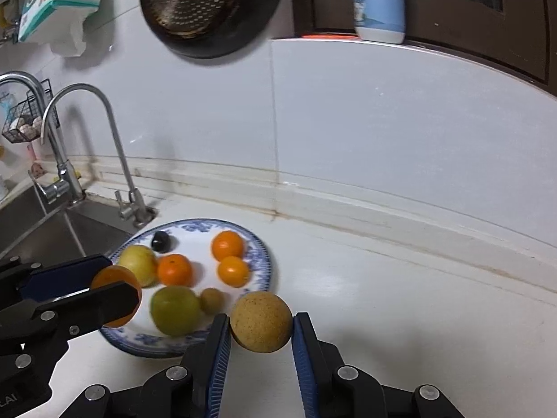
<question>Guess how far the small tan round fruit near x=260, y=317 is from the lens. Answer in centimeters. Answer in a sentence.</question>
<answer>From the viewpoint of this photo, the small tan round fruit near x=260, y=317 is 11.0cm away.</answer>
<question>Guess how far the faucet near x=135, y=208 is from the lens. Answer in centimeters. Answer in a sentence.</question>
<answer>From the viewpoint of this photo, the faucet near x=135, y=208 is 42.2cm away.</answer>
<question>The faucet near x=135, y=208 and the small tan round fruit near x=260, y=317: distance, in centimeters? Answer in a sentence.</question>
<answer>The straight-line distance between the faucet near x=135, y=208 and the small tan round fruit near x=260, y=317 is 38.5cm.</answer>
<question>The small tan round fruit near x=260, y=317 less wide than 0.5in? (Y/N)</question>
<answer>N.</answer>
